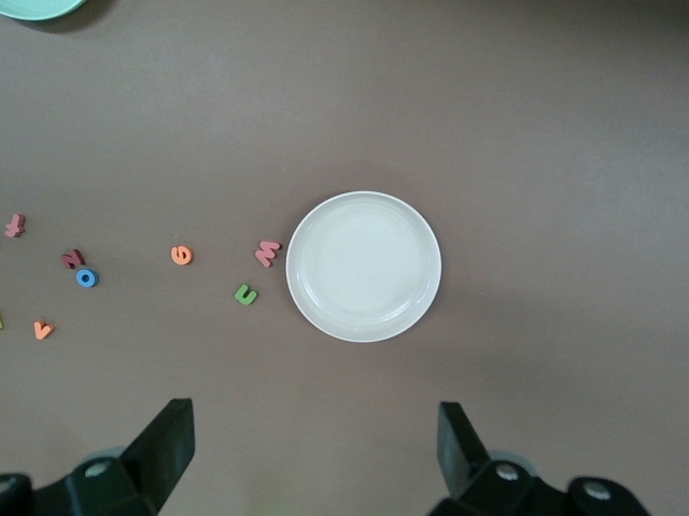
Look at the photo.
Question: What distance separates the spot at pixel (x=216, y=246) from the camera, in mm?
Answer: 557

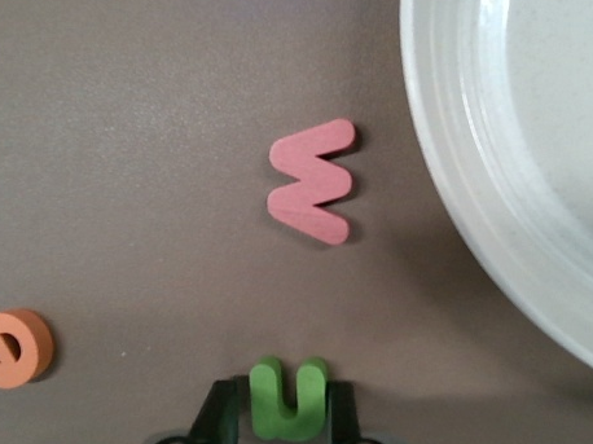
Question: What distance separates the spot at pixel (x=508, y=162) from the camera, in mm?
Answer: 131

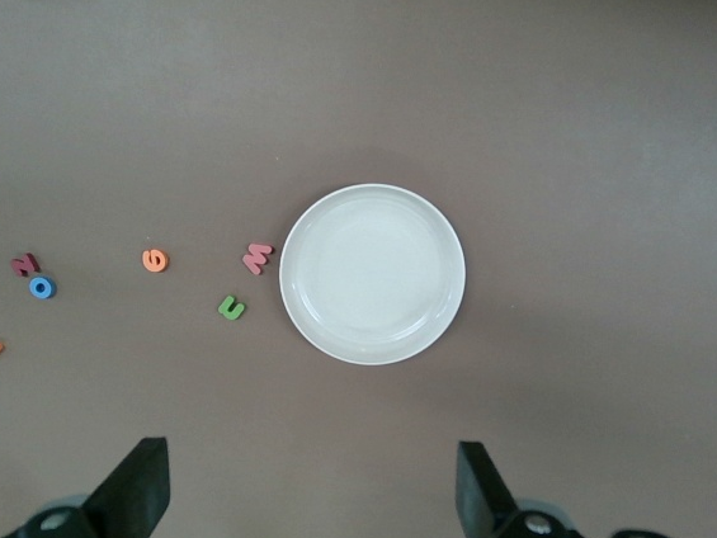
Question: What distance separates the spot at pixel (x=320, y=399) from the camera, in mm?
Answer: 582

